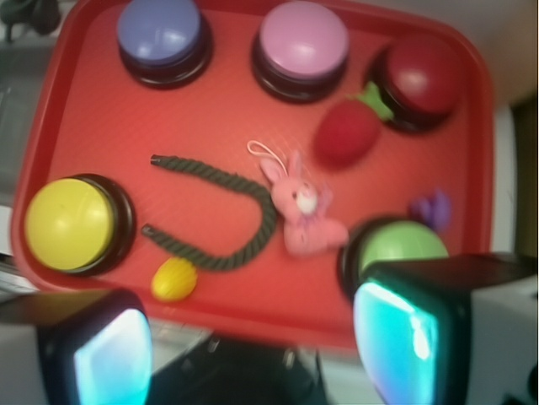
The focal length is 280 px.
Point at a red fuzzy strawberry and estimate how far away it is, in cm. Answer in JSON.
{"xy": [349, 130], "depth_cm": 20.1}
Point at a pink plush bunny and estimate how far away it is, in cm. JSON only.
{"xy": [312, 234], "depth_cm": 20.5}
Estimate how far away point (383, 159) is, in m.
0.242
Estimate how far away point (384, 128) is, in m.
0.245
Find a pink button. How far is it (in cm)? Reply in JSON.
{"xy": [304, 38], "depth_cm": 21.5}
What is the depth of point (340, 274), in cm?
22.5
